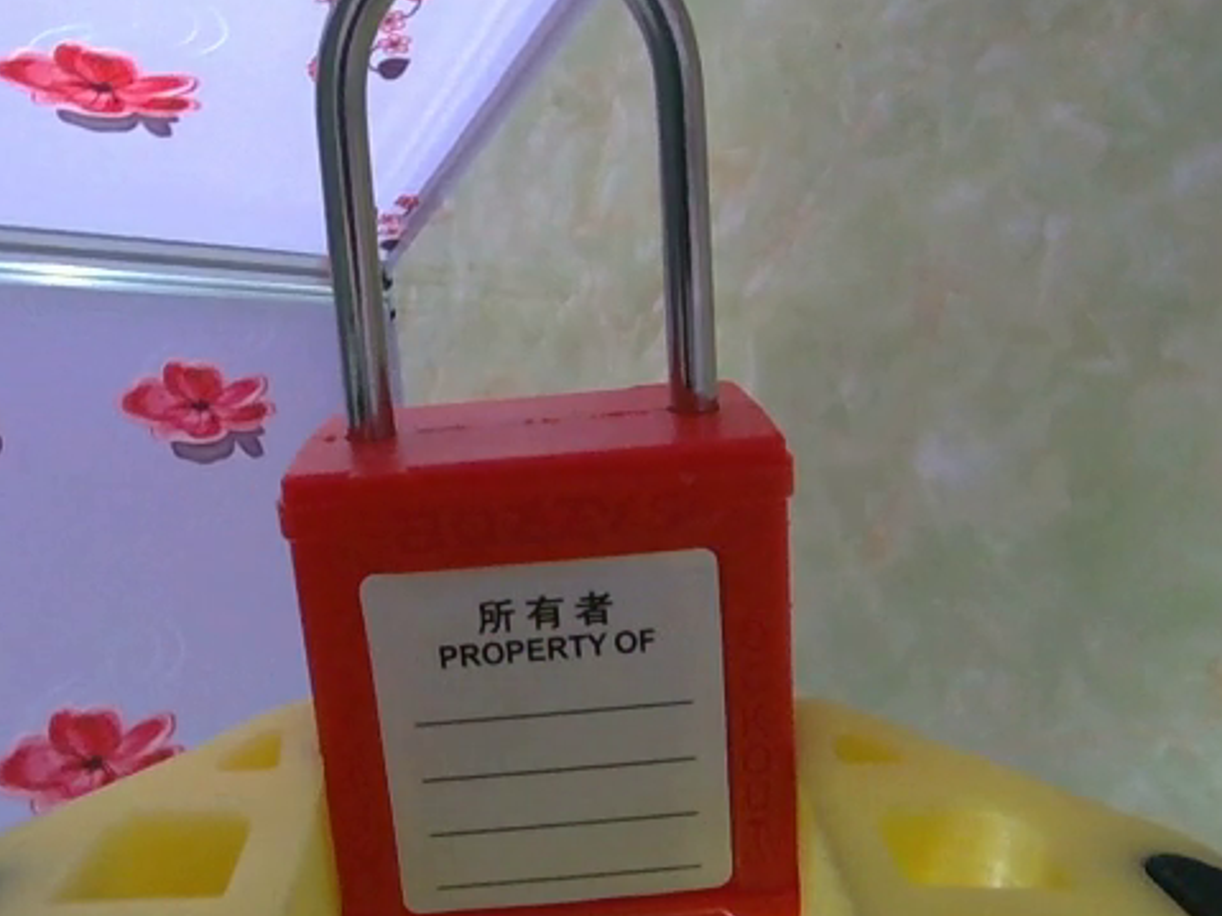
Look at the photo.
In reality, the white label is 27 millimeters wide.
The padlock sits 75 millimeters from the camera.
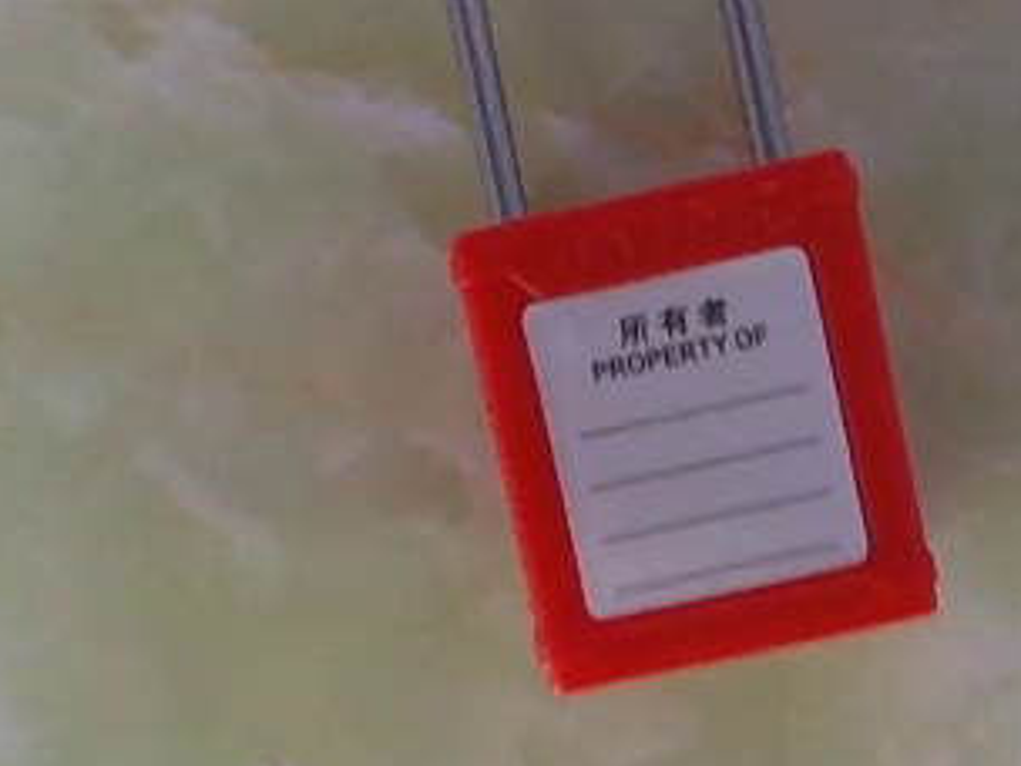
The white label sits 123 millimeters from the camera.
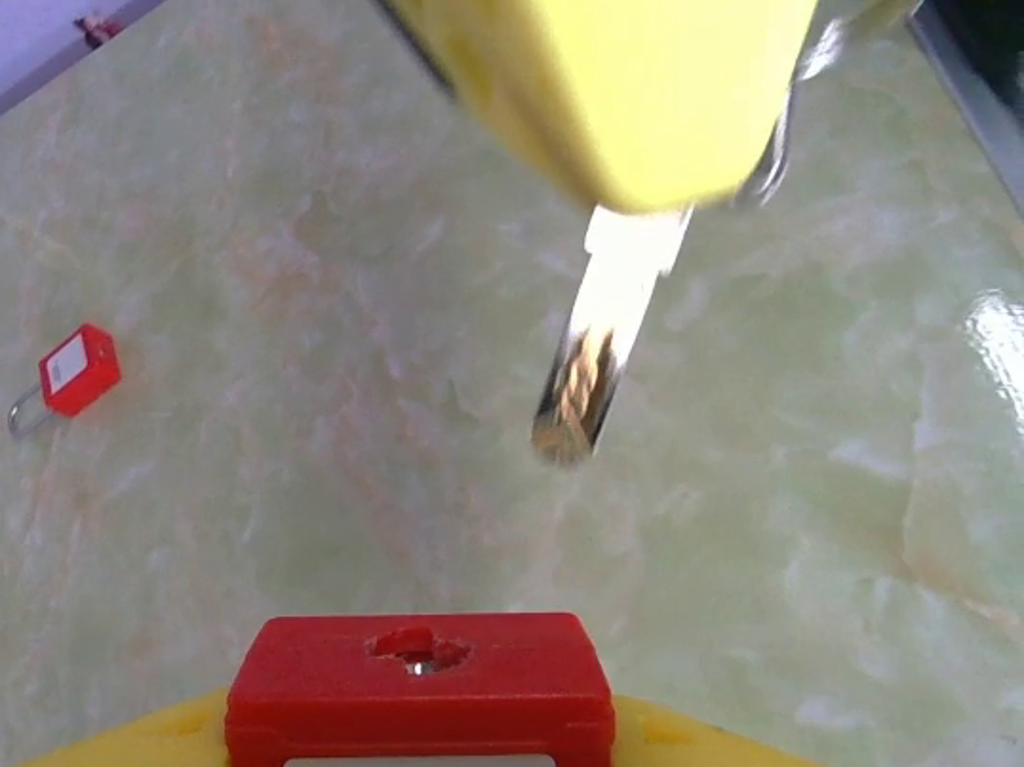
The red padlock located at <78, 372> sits 447 millimeters from the camera.
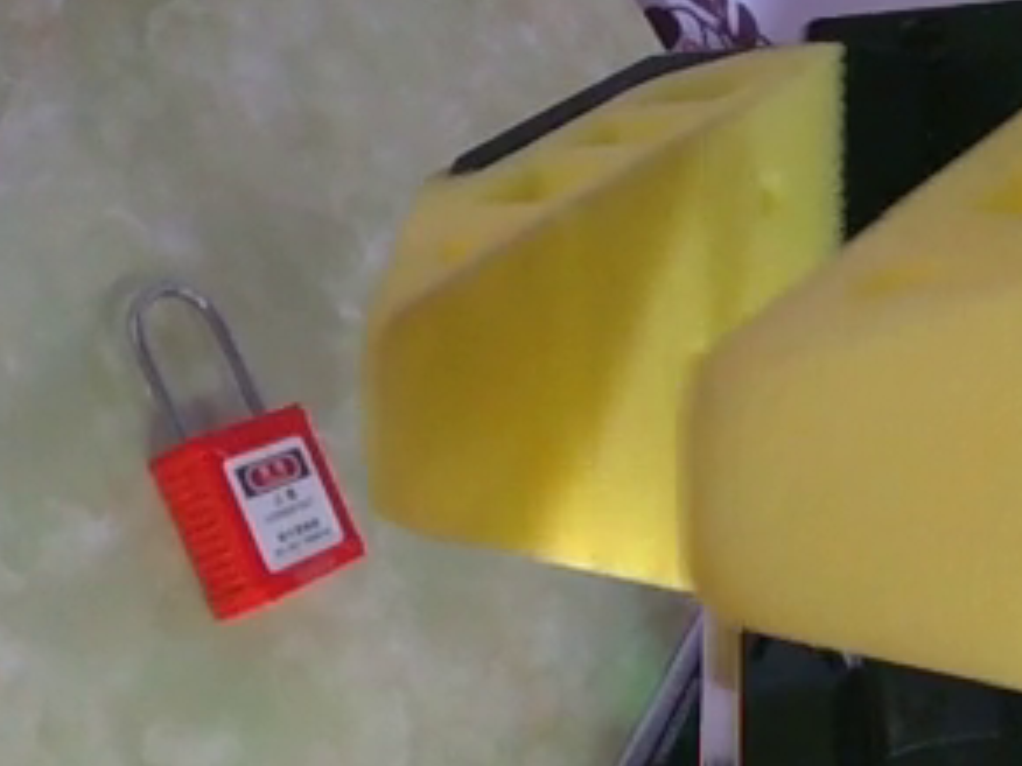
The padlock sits 344 millimeters from the camera.
